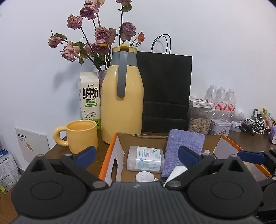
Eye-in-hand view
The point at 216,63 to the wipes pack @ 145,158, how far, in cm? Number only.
61.0

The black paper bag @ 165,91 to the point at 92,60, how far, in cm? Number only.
31.8

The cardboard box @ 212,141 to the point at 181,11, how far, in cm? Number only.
63.5

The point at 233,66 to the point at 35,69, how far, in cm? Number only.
120.3

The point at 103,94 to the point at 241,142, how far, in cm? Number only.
60.2

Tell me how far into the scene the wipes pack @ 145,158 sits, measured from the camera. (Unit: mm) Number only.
271

